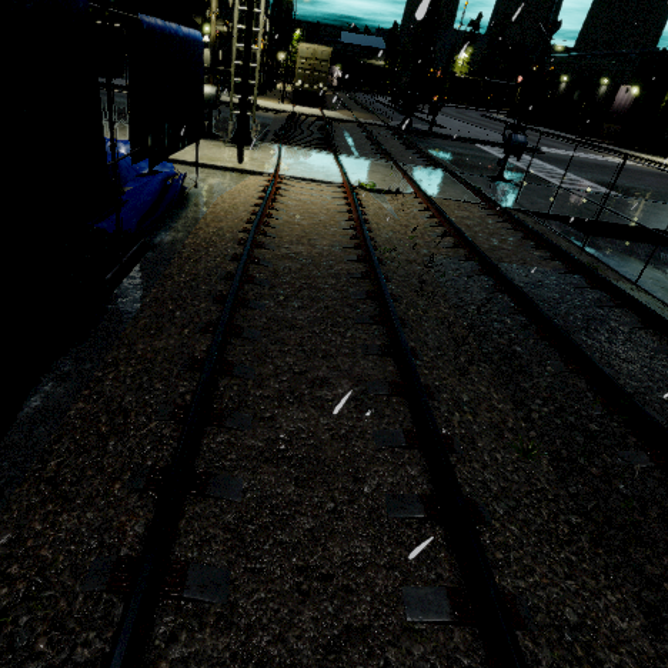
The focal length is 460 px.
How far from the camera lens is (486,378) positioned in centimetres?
560

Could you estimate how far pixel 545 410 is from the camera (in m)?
5.20

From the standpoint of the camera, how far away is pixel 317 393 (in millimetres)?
4590

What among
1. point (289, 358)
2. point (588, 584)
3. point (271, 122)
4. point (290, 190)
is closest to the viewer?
point (588, 584)

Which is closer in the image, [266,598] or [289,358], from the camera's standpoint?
[266,598]

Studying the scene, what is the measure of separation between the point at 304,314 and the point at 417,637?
3.98 meters

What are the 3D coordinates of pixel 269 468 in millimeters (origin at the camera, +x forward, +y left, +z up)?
(3603, 529, -1083)

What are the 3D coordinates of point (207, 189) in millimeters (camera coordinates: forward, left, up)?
(11235, 3173, 3606)

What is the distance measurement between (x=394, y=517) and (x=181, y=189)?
9.38 meters

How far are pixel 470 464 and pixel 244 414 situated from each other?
6.67 ft

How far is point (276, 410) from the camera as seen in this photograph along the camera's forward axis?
4.24 metres

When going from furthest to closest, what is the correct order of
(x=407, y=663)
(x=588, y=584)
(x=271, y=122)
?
(x=271, y=122), (x=588, y=584), (x=407, y=663)

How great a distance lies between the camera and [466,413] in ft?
15.7

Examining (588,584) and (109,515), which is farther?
(588,584)

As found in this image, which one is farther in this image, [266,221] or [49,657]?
[266,221]

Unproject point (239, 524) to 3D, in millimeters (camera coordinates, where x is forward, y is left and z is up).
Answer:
(3106, 669, -1331)

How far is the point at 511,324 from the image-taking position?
22.6ft

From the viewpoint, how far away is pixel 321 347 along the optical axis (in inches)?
211

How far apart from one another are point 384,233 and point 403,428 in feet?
21.0

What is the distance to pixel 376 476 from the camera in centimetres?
377

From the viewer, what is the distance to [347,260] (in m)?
7.99

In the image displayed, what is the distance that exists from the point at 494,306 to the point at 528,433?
9.86 feet

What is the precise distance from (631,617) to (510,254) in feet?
25.4
